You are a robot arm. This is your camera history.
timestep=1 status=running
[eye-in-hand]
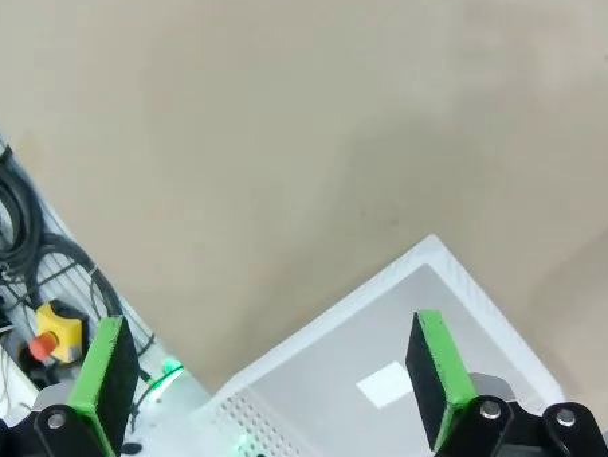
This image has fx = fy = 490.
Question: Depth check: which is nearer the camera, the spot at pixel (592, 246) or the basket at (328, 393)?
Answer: spot at pixel (592, 246)

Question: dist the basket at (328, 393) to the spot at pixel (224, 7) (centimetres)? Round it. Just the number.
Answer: 36

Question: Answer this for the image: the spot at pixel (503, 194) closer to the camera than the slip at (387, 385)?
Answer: yep

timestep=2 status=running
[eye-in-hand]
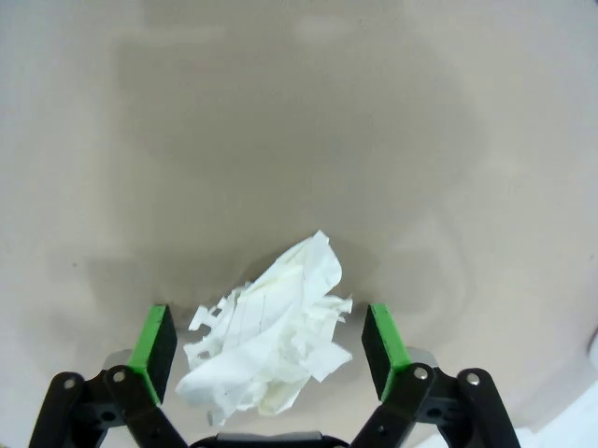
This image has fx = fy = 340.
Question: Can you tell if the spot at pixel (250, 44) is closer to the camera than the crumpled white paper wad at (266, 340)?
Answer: yep

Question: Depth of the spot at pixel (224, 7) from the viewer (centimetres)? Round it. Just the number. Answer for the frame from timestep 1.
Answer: 37

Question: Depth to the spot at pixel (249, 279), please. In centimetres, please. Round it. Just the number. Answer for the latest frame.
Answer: 13

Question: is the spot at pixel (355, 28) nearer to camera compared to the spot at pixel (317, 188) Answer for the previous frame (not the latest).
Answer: yep

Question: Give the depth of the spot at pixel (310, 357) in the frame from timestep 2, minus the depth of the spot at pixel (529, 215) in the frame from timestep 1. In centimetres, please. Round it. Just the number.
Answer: -22

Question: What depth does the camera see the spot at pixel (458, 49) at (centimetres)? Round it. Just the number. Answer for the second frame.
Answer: 9

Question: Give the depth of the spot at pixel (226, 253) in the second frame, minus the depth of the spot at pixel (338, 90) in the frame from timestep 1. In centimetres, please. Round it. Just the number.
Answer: -24

